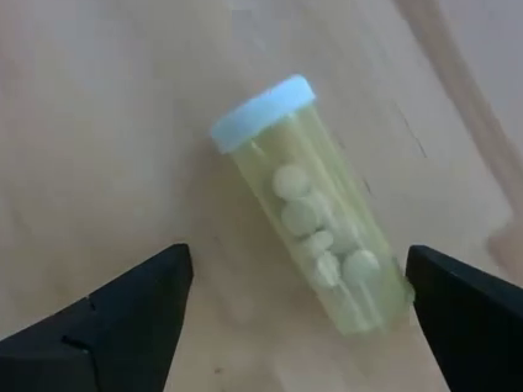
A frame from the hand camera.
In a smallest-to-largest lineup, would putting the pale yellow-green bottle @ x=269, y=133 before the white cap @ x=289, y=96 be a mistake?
yes
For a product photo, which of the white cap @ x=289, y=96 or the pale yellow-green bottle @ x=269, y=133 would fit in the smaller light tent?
the white cap
